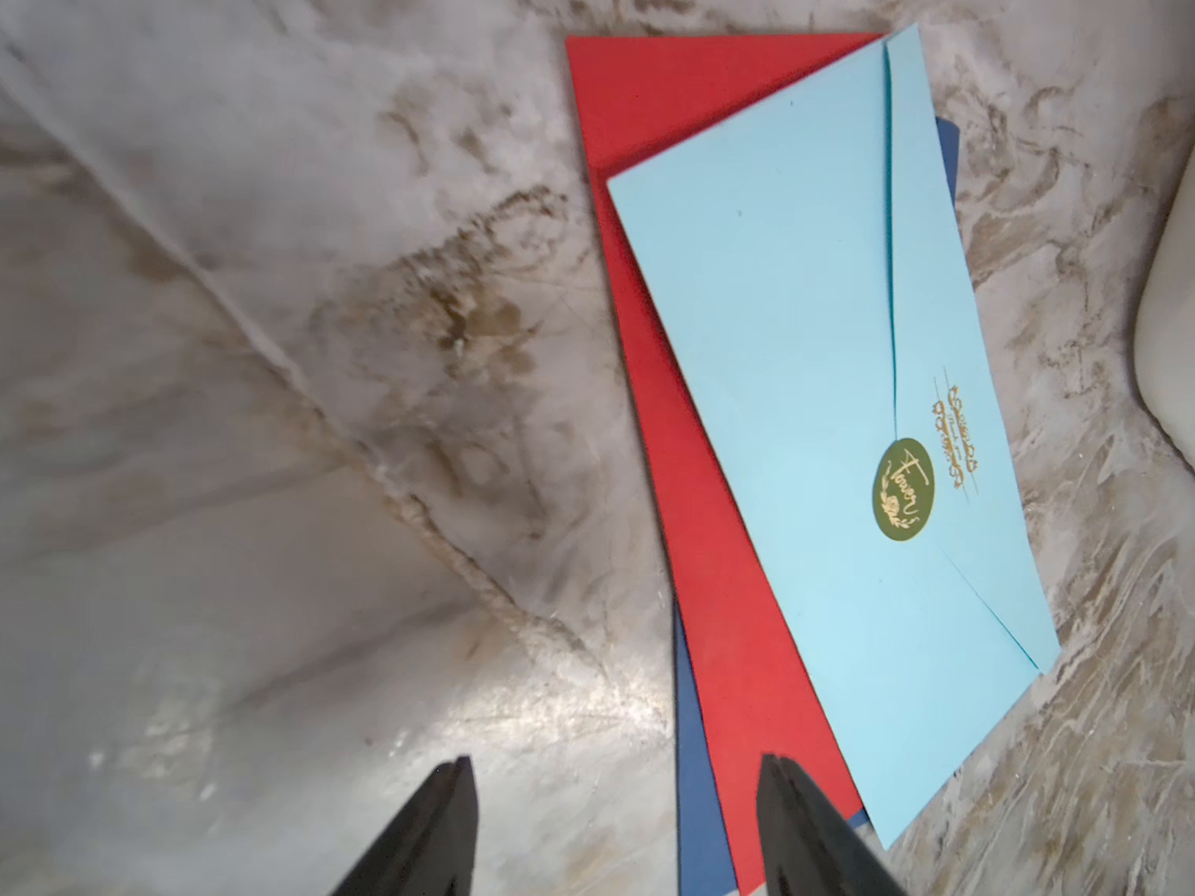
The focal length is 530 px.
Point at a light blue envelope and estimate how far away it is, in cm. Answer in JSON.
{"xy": [786, 220], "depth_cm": 14.7}
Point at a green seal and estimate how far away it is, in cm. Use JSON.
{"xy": [906, 477], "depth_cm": 17.8}
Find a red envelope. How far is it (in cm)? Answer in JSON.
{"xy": [656, 86], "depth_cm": 12.5}
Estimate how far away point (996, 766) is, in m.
0.222
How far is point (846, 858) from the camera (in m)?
0.068
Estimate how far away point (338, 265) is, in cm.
10.3
